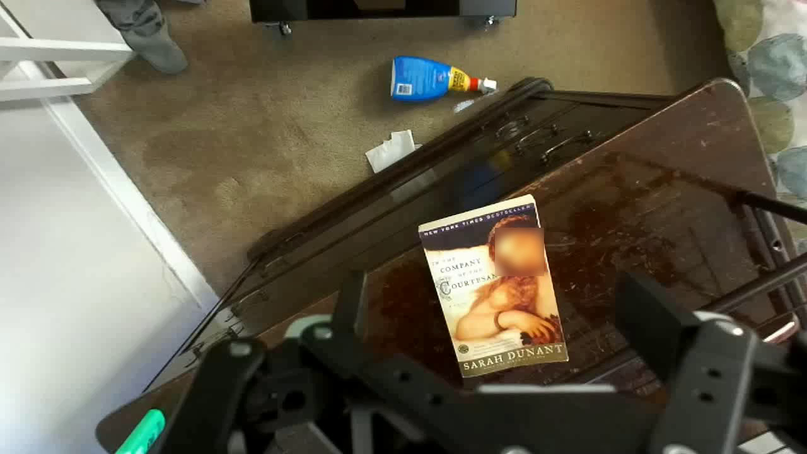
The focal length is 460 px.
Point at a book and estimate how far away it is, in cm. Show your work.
Pixel: (498, 341)
Edge pixels: (441, 307), (551, 276)
Apparent size = √((551 - 441)² + (307 - 276)²) = 114 px
Actual size ≈ 13.8 cm
Distance = focal length · actual size / apparent size = 460 · 13.8 / 114 = 55.7 cm
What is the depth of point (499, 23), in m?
1.203
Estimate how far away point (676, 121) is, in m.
0.528
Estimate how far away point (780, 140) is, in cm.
104.2
